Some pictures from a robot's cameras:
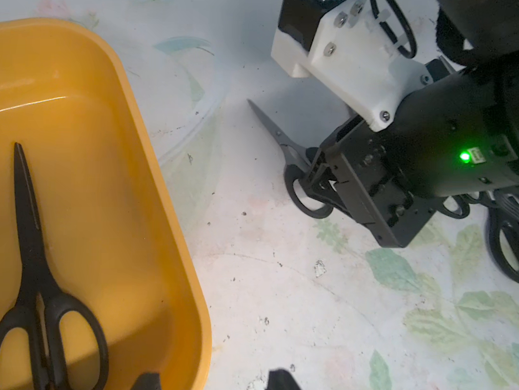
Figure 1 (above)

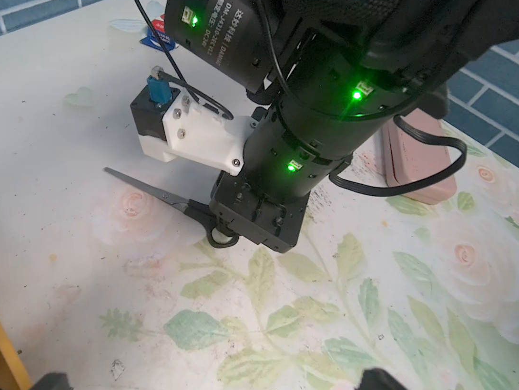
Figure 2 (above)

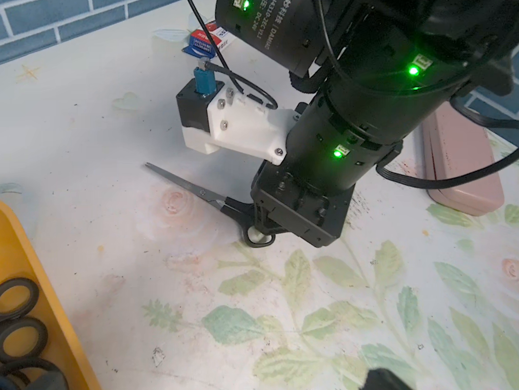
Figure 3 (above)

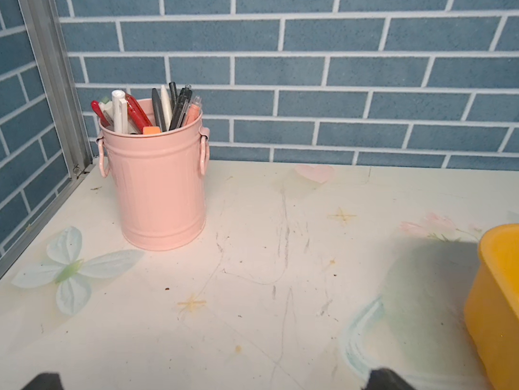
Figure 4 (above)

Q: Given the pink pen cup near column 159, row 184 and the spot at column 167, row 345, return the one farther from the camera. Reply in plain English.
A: the pink pen cup near column 159, row 184
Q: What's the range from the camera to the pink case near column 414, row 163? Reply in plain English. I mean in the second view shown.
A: Estimated at 39.7 centimetres.
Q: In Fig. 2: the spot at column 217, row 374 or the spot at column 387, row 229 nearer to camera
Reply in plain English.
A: The closer one is the spot at column 217, row 374.
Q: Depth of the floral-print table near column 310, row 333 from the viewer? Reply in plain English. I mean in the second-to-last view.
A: It's roughly 28.9 centimetres from the lens.
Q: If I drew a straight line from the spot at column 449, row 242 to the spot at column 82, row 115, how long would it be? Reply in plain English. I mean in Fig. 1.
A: 33.0 centimetres
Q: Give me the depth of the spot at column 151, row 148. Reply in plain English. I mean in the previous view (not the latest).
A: Around 35.1 centimetres.
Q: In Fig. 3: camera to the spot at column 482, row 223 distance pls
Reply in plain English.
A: Close to 41.1 centimetres.
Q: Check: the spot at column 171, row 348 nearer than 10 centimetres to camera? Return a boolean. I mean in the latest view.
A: False
